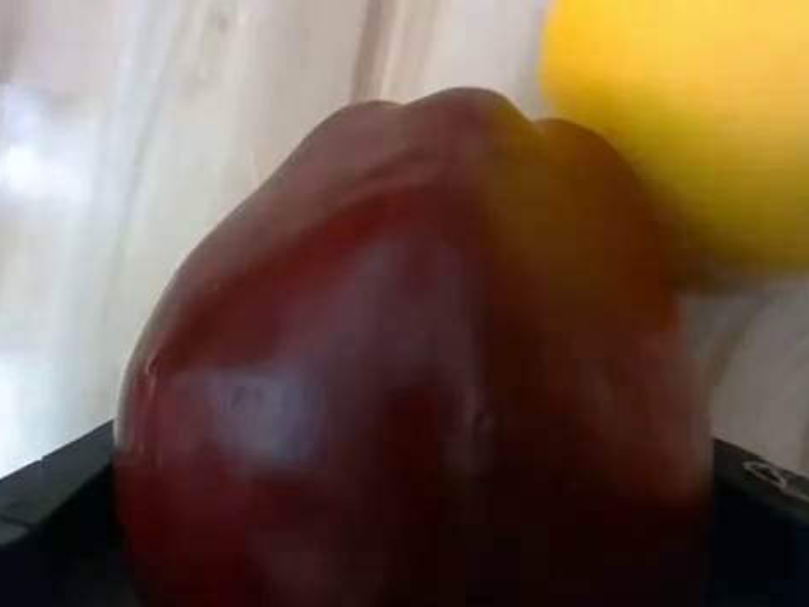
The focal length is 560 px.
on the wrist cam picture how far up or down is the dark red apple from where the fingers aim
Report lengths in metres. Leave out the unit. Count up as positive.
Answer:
0.032
